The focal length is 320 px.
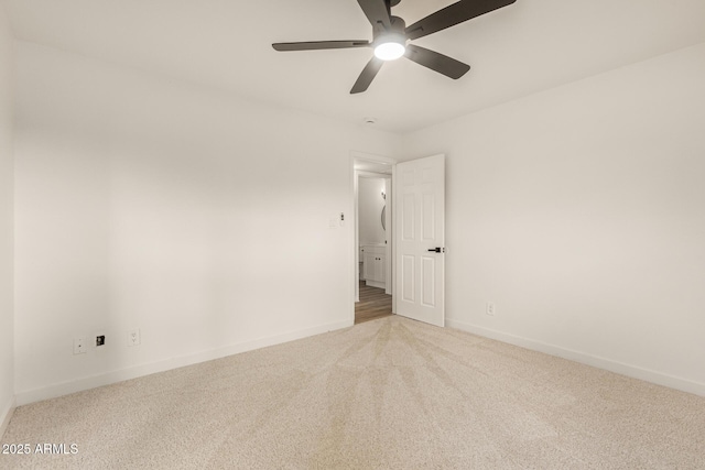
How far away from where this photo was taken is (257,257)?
3246 mm

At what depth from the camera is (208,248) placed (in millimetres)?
2959

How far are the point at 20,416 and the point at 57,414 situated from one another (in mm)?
208

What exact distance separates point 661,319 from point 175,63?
13.9 ft

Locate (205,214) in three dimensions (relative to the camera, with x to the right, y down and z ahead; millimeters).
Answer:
(-1330, -189, 2939)

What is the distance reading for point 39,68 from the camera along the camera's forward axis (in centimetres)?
228

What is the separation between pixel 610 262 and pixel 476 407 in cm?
171

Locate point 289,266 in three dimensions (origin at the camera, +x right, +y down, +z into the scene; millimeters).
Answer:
(-677, 341, 3471)

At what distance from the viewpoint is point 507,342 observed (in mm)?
3365

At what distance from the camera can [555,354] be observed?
301cm

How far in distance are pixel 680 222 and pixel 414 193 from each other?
2.45 metres

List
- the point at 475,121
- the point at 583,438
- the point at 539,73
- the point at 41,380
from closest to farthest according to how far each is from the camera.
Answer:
the point at 583,438, the point at 41,380, the point at 539,73, the point at 475,121

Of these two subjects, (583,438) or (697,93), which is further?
(697,93)

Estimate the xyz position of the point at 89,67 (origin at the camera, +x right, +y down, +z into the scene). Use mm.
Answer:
(-1984, -1264, 2453)

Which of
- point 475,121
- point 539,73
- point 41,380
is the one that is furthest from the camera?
point 475,121

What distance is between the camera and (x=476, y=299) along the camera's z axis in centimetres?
366

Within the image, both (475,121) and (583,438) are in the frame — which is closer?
(583,438)

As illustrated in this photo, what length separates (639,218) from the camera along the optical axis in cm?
256

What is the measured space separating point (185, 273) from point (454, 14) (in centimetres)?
272

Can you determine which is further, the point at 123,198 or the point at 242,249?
the point at 242,249

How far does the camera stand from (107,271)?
2.49 meters

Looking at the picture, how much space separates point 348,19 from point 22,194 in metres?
2.46

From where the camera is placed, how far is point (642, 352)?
2555 mm
